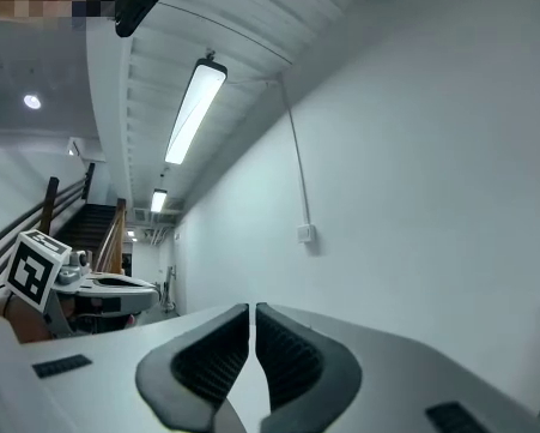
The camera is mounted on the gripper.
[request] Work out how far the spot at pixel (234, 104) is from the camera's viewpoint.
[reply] 1.48 m.
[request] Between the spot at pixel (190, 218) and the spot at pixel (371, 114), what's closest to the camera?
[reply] The spot at pixel (371, 114).
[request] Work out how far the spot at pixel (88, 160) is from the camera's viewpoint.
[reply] 3.57 m.
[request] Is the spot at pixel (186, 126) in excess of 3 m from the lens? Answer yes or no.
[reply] No.
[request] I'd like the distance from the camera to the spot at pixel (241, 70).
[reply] 1.15 m.
